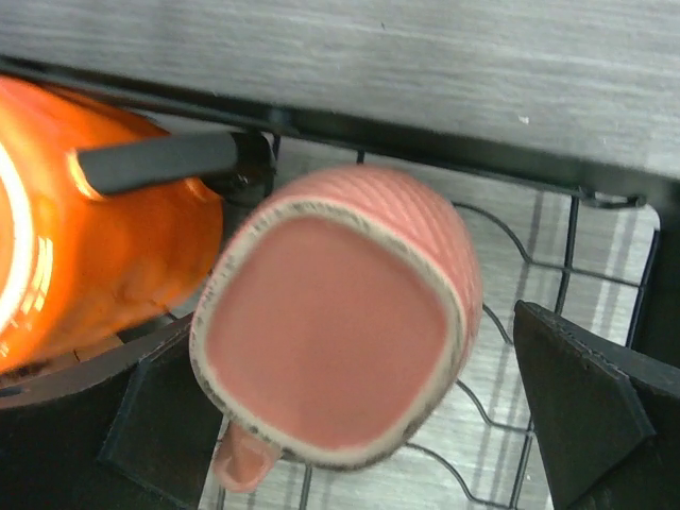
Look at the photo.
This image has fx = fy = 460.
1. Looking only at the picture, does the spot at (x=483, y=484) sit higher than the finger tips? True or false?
False.
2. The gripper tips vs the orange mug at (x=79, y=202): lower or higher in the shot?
The gripper tips are lower in the shot.
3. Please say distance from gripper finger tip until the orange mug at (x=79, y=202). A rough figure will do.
The gap is 9 cm.
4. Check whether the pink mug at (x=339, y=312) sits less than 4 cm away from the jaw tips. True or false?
False
